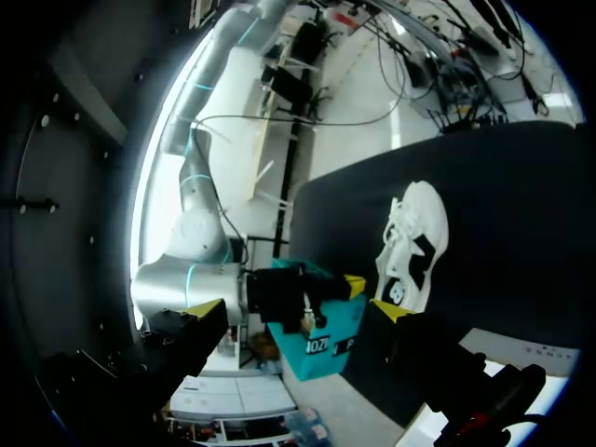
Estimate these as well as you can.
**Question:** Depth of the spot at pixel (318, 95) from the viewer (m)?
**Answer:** 2.62 meters

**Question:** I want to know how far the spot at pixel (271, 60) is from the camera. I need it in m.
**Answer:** 3.13 meters

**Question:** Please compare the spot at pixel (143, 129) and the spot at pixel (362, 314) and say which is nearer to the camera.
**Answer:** the spot at pixel (362, 314)

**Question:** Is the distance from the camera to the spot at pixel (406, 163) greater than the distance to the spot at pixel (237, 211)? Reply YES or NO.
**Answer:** NO

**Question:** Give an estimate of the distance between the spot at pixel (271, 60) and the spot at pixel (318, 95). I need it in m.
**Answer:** 1.90 meters

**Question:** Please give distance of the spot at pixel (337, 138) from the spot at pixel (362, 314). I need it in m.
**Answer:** 2.17 meters

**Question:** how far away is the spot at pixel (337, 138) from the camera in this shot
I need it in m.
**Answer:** 2.18 meters

